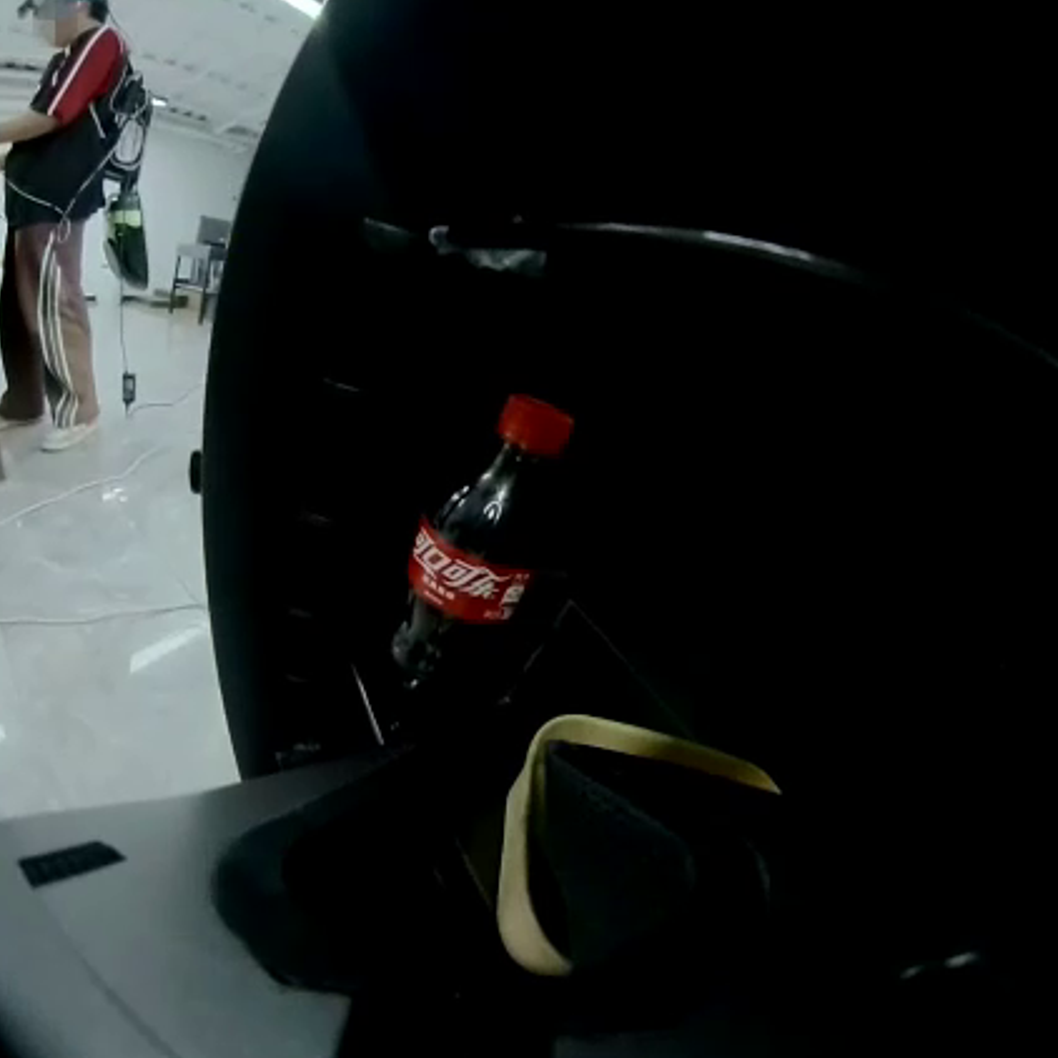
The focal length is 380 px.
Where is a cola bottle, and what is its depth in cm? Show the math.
Position in the image: (480, 555)
Opposite edges: (421, 522), (536, 571)
Size in the image = sqrt((536 - 421)^2 + (571 - 522)^2) = 125 px
Actual size: about 5.2 cm
Depth = focal length * actual size / size in the image = 380 * 5.2 / 125 = 15.8 cm
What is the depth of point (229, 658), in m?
0.22
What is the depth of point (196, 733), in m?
0.49
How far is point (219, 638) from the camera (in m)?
0.21
